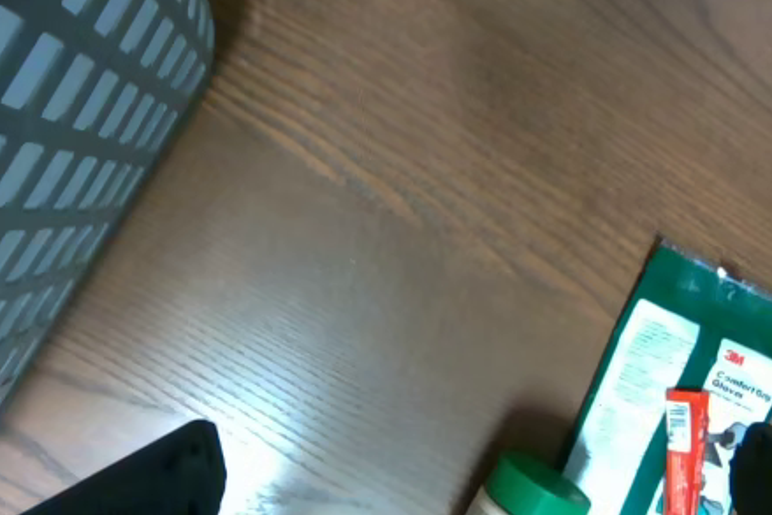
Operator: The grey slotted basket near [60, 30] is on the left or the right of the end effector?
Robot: left
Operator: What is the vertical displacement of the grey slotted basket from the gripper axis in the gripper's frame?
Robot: up 5.6 centimetres
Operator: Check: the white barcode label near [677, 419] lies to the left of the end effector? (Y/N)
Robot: N
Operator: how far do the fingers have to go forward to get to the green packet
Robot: about 27.2 centimetres
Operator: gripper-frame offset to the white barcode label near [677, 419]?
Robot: right 14.4 centimetres, then down 20.9 centimetres, then forward 23.7 centimetres
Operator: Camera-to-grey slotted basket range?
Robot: about 18.7 centimetres
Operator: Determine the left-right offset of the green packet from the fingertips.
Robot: right 17.3 centimetres
